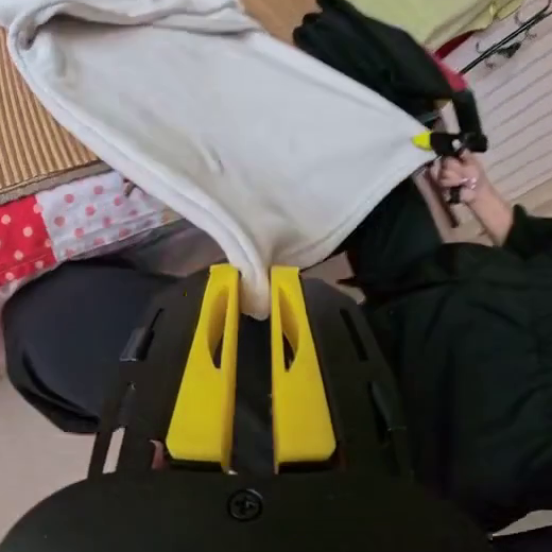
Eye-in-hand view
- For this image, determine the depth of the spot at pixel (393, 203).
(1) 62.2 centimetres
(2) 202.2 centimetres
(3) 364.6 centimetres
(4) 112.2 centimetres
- 1
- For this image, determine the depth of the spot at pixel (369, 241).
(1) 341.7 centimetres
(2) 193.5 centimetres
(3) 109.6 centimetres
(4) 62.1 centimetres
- 4
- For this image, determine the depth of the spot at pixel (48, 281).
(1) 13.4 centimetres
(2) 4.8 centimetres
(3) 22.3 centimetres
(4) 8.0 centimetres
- 3
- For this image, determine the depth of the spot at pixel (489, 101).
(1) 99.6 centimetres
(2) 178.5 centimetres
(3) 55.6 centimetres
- 2
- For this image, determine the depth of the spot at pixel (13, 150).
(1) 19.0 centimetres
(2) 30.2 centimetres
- 1
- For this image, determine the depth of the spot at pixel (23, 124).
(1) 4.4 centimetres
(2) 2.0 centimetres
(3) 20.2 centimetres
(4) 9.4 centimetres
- 3
